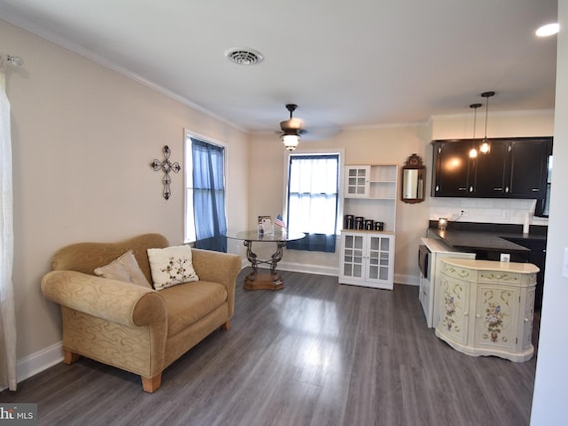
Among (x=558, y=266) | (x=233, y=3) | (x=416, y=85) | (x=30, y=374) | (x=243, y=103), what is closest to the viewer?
(x=558, y=266)

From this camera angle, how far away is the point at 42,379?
2025 millimetres

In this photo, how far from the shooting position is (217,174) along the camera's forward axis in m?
4.24

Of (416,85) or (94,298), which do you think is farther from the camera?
(416,85)

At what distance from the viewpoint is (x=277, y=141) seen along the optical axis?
5.08 metres

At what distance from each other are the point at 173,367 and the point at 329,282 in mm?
2780

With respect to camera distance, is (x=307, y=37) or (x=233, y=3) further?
(x=307, y=37)

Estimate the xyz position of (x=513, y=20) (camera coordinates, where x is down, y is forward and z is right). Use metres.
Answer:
(-1.26, 1.78, 1.50)

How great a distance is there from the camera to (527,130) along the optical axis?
12.0ft

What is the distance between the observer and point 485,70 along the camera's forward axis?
2.50 meters

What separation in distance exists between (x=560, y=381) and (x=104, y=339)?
2.60 metres

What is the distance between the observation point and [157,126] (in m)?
3.11

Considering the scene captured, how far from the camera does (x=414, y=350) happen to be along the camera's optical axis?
2.51 metres

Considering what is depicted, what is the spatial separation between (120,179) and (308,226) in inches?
119

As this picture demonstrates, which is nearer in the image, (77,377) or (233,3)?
(233,3)

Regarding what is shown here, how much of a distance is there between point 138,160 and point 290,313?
2389 millimetres

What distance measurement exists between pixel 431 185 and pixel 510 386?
2.77m

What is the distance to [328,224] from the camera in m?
4.75

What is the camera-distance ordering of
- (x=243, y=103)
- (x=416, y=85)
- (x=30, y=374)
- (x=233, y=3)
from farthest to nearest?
(x=243, y=103)
(x=416, y=85)
(x=30, y=374)
(x=233, y=3)

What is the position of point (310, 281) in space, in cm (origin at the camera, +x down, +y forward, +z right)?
(111, 448, 44)

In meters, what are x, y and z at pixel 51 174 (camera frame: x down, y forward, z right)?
(-0.30, 2.15, -1.80)

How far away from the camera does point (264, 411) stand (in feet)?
5.85

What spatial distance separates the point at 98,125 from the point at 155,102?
0.78 meters
